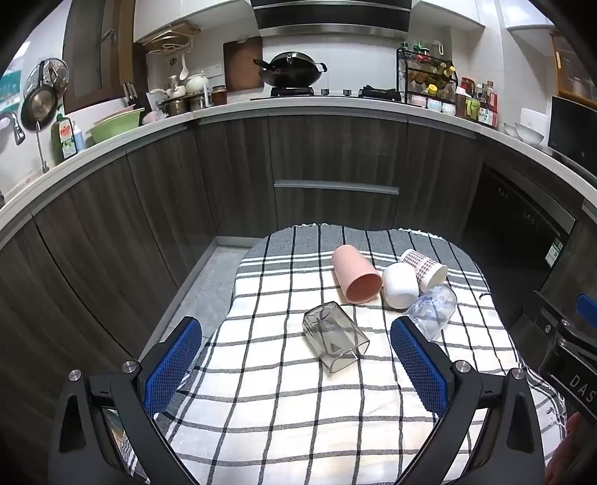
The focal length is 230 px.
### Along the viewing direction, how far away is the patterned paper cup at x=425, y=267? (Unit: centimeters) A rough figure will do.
39 centimeters, roughly.

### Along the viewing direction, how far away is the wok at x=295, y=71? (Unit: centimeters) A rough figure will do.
84 centimeters, roughly.

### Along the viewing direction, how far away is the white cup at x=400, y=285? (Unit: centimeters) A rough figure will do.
37 centimeters, roughly.

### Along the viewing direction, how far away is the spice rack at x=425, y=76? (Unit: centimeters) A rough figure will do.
87 centimeters, roughly.

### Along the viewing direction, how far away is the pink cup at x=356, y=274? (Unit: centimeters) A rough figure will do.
38 centimeters, roughly.

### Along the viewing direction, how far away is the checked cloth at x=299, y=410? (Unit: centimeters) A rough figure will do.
26 centimeters, roughly.

